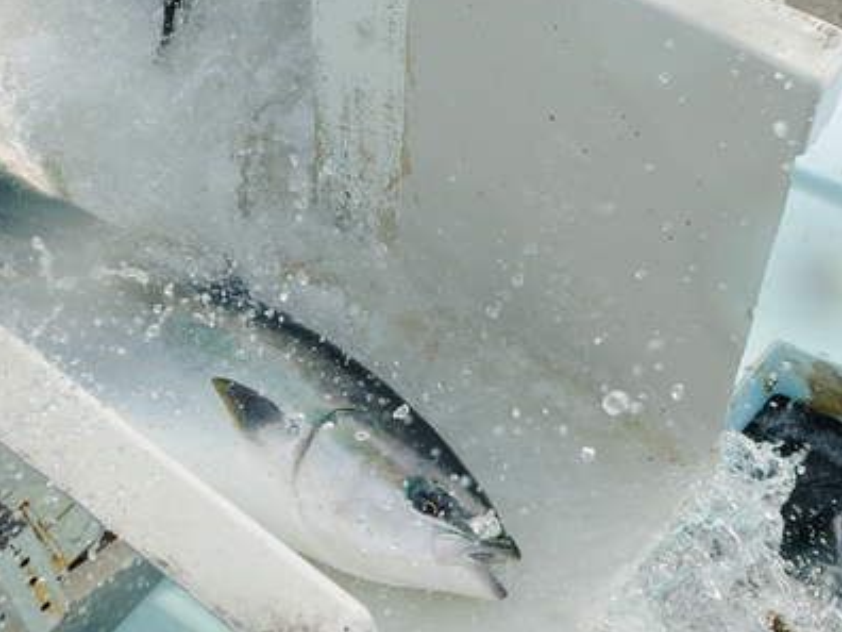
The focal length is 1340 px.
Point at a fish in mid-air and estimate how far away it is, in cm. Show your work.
Pixel: (288, 428)
Edge pixels: (66, 292), (500, 586)
Size in the image = sqrt((500 - 66)^2 + (586 - 292)^2) = 524 px
Actual size: about 59.7 cm
Distance from the camera = focal length * actual size / size in the image = 1340 * 59.7 / 524 = 152.7 cm
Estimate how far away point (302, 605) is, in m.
1.00
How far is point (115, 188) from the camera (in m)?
1.80
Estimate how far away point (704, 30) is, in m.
1.21
